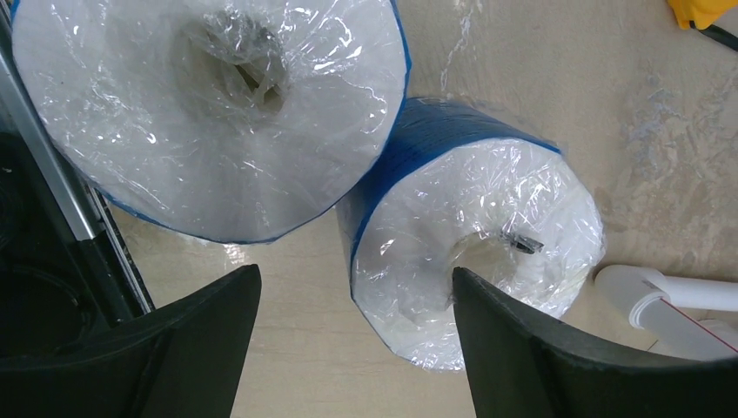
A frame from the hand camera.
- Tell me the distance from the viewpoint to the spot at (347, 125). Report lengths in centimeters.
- 12.1 centimeters
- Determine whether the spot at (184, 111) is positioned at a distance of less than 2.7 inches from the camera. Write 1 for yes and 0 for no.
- 0
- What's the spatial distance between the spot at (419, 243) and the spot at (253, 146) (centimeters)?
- 6.9 centimeters
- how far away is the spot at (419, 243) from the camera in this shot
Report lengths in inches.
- 5.7 inches
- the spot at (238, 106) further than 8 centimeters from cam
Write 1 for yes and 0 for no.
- 1
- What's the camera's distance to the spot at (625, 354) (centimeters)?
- 6.5 centimeters
